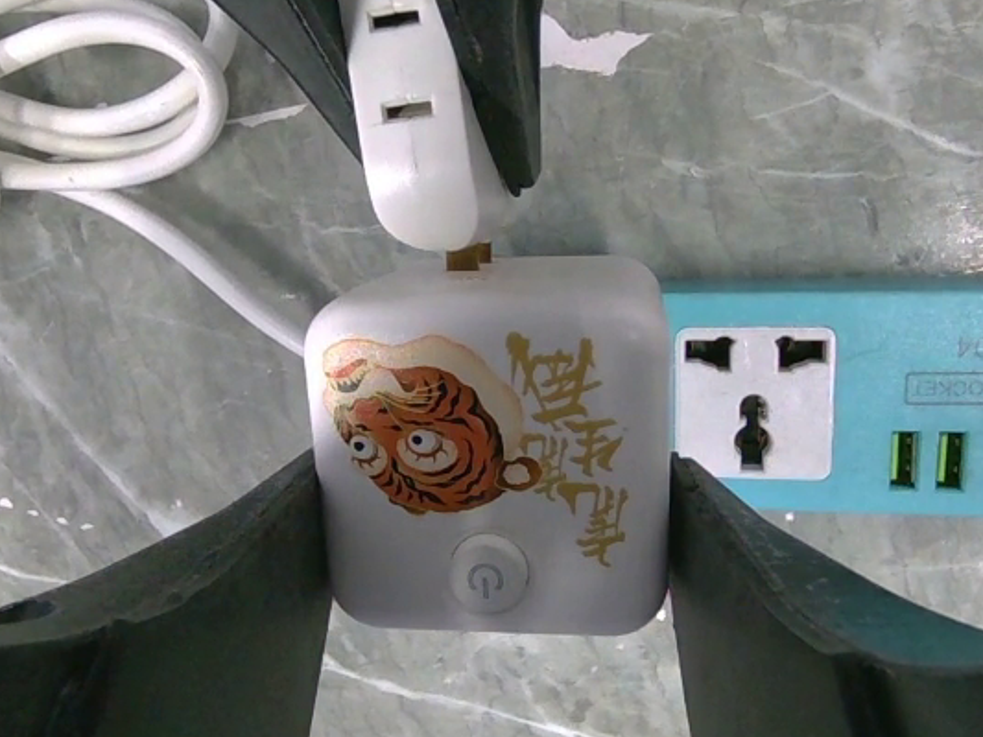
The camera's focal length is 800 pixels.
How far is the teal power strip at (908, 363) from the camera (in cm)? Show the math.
Actual span ~ 5.0 cm
Edge pixels: (903, 512), (911, 280)
Span in the image = sqrt((911 - 903)**2 + (512 - 280)**2) = 232 px
Depth = focal length * actual span / span in the image = 800 * 5.0 / 232 = 17.2 cm
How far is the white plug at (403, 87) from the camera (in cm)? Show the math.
Actual span ~ 1.6 cm
Edge pixels: (355, 105), (457, 67)
Span in the image = sqrt((457 - 355)**2 + (105 - 67)**2) = 109 px
Depth = focal length * actual span / span in the image = 800 * 1.6 / 109 = 11.7 cm
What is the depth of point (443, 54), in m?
0.11
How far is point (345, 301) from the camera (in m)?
0.12
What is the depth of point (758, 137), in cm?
19.2
